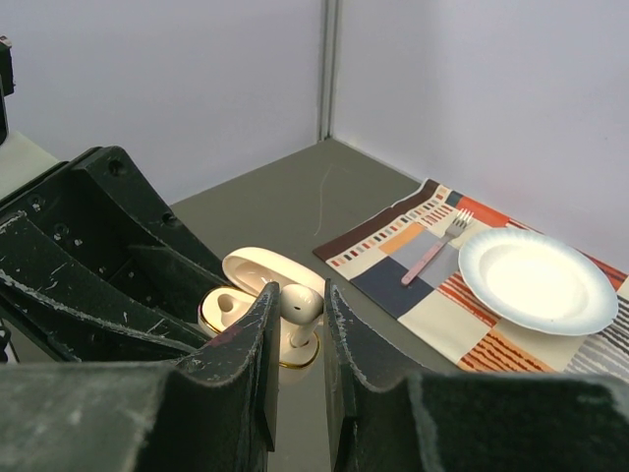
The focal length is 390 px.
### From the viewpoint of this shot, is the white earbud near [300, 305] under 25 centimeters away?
yes

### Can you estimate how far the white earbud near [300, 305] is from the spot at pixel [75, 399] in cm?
11.2

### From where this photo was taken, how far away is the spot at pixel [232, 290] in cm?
16.8

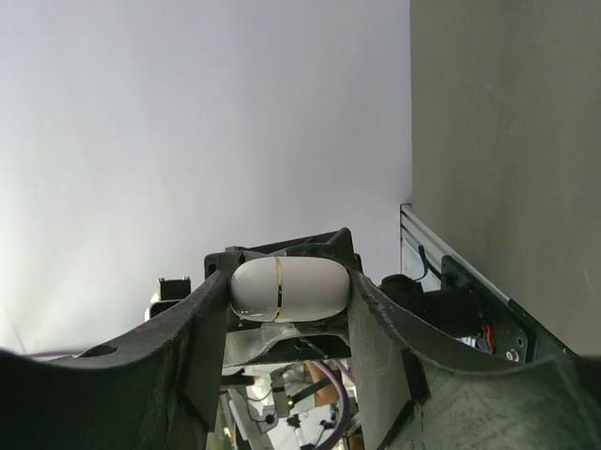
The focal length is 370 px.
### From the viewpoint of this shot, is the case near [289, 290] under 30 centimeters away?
yes

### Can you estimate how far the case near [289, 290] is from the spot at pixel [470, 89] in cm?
40.1

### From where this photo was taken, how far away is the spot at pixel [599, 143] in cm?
26.2

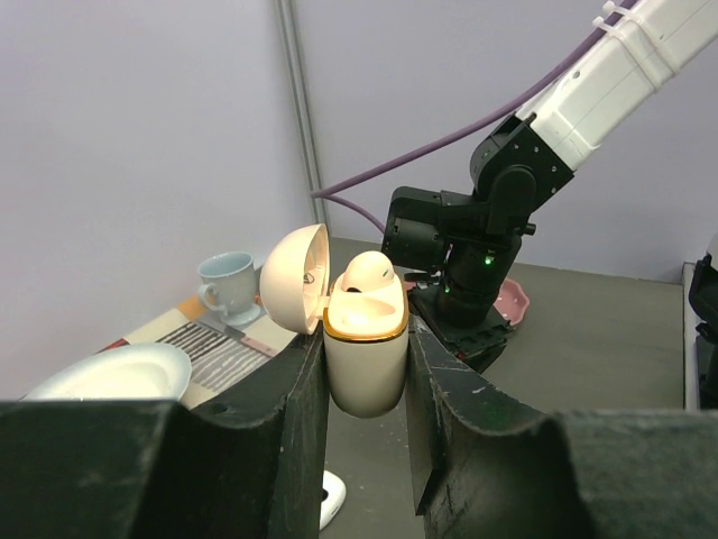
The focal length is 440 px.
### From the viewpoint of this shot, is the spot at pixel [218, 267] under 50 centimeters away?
no

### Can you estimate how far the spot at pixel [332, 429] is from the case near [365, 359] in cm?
40.4

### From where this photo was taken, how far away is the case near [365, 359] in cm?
10.7

